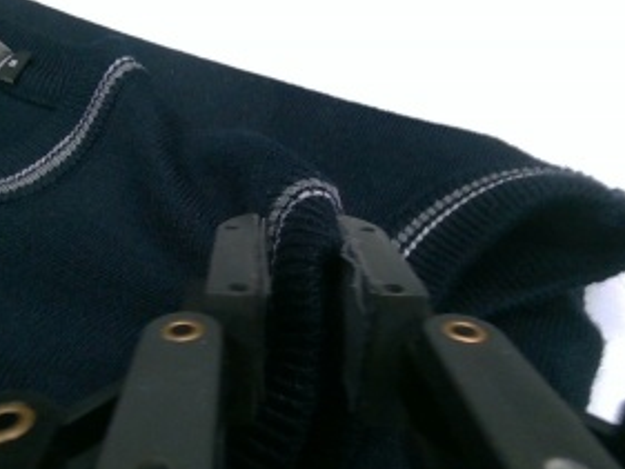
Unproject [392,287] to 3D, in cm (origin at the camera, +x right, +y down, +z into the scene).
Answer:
(1.2, 0.8, 7.7)

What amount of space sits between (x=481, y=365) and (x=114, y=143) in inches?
5.25

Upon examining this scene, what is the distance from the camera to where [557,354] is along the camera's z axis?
0.352ft

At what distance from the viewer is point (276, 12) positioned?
0.26 meters

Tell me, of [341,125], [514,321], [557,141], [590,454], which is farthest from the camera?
[557,141]

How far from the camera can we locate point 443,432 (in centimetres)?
6.5

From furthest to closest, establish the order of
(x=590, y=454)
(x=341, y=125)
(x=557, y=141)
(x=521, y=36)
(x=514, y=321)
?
(x=521, y=36)
(x=557, y=141)
(x=341, y=125)
(x=514, y=321)
(x=590, y=454)

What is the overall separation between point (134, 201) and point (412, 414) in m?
0.10

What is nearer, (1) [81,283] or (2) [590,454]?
(2) [590,454]

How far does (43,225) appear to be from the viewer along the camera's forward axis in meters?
0.12

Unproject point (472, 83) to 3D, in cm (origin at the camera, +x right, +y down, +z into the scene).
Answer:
(7.3, -7.0, 23.4)

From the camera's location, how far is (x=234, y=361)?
0.07m

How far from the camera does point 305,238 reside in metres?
0.09

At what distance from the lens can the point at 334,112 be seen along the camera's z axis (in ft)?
0.50

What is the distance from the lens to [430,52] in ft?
0.81

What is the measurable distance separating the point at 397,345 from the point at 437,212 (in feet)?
0.12

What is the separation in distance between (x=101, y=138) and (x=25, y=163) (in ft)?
0.08

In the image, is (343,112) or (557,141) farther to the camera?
(557,141)

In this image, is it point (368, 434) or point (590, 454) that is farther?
point (368, 434)

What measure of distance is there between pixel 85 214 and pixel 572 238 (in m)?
0.12

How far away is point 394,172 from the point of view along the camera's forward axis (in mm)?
129

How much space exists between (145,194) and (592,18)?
0.27 m

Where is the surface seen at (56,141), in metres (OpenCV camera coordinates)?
(-0.085, -0.031, 0.152)
